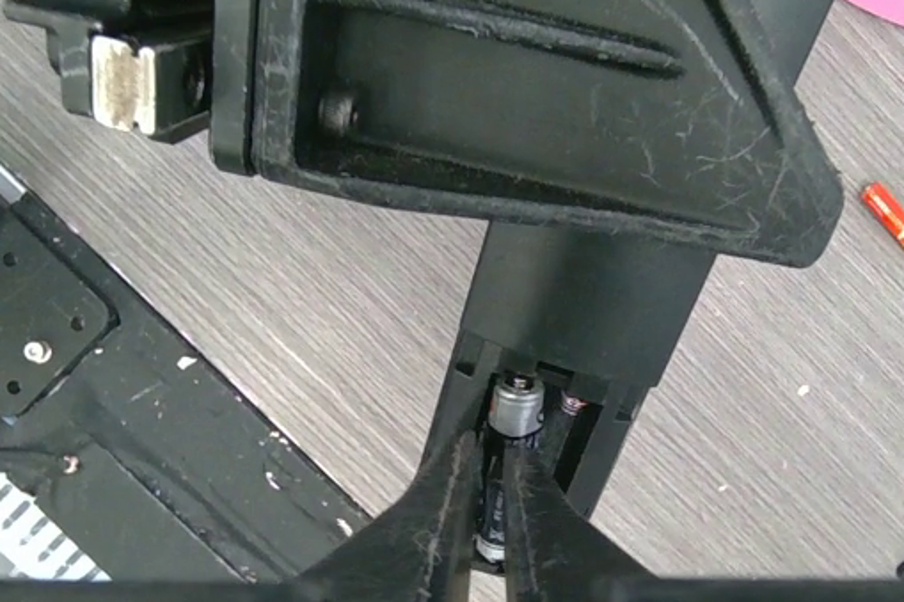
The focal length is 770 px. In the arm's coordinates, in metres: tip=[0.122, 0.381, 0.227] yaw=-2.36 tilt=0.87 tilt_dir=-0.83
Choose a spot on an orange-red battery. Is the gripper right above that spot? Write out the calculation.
Orange-red battery: at (881, 201)
Where the gripper would land: (471, 401)
Gap right in the image ≈ 0.195 m
Gap up in the image ≈ 0.097 m
Image right, in the arm's axes = (cos(yaw), sin(yaw)) = (cos(-2.36), sin(-2.36)) = (-0.710, -0.704)
Image up, in the arm's axes = (-sin(yaw), cos(yaw)) = (0.704, -0.710)
Move = gap right * image right + gap up * image up = 0.195 * (-0.710, -0.704) + 0.097 * (0.704, -0.710) = (-0.070, -0.206) m
Goal = tip + move = (0.122, 0.381) + (-0.070, -0.206) = (0.052, 0.175) m
Length of the move = sqrt((-0.070)^2 + (-0.206)^2) = 0.218 m
Lined up (within 0.02 m)? 0.218 >= 0.02, so no
